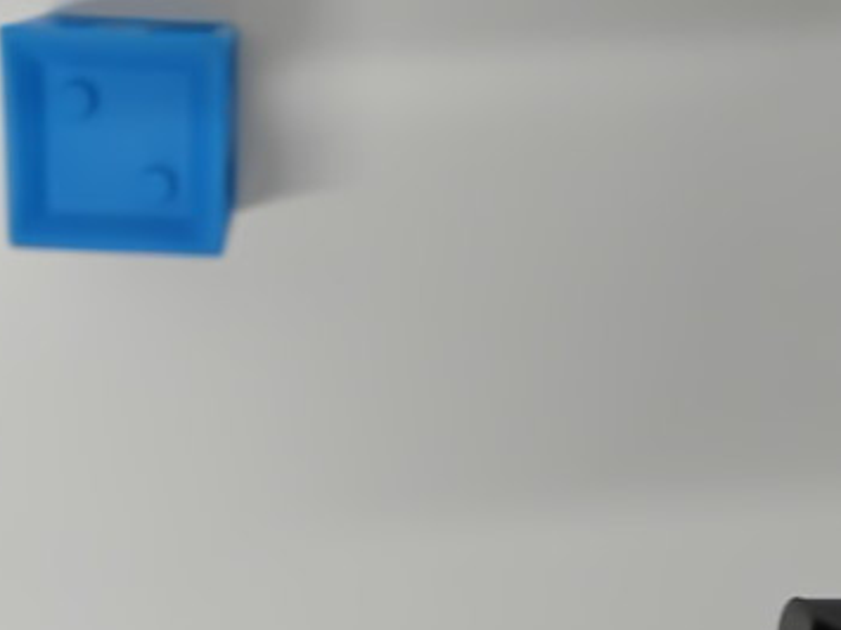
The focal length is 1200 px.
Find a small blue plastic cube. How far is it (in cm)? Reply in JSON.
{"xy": [119, 103], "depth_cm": 29.2}
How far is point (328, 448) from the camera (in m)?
0.367
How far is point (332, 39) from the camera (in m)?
0.335
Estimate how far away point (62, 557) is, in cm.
37.6
